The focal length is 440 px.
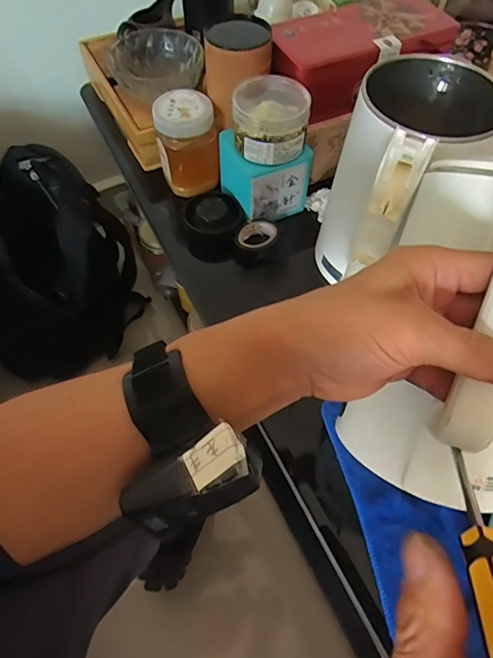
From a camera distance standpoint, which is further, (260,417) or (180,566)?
(180,566)

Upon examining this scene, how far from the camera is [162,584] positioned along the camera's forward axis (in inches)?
26.76

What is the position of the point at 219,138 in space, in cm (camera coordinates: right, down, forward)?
(-3.3, -22.7, 52.9)

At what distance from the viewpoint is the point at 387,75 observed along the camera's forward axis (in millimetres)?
387

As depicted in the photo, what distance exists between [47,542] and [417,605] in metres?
0.204

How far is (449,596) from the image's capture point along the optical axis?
142 millimetres

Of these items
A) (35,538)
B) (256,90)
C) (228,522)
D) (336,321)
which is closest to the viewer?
(336,321)

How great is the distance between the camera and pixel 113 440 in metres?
0.239

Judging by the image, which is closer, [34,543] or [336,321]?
[336,321]

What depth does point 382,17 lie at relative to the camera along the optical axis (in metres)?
0.521

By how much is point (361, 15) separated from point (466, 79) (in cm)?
20.0

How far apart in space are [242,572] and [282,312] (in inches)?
48.11

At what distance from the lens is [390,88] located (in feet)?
1.281

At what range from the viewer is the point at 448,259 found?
0.761 feet

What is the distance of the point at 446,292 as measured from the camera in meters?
0.241

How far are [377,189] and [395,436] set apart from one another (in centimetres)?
18.5

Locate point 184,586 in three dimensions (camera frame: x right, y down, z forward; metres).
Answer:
(-0.175, 0.727, 1.256)

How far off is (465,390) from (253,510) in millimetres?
1135

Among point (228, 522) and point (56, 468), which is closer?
point (56, 468)

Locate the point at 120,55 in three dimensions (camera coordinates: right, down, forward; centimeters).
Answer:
(-16.5, -35.9, 58.3)

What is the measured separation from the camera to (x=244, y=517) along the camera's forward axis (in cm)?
126.3

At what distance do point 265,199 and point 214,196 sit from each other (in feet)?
0.209

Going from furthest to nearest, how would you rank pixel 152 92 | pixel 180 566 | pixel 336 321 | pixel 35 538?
pixel 180 566 → pixel 152 92 → pixel 35 538 → pixel 336 321
